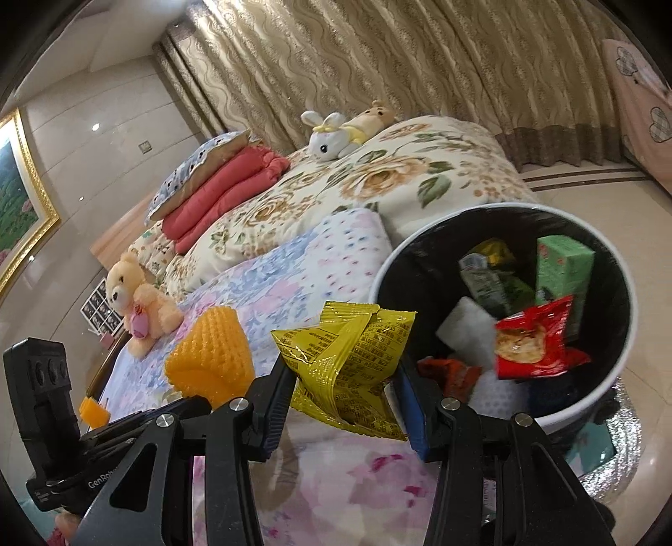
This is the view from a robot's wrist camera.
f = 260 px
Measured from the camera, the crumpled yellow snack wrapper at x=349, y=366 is 0.098 m away.
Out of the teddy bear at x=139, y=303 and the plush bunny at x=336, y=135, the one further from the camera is the plush bunny.
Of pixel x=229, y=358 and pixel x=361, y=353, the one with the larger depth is pixel x=229, y=358.
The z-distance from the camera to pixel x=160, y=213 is 0.877 m.
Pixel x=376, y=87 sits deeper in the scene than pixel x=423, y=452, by 1.046 m.
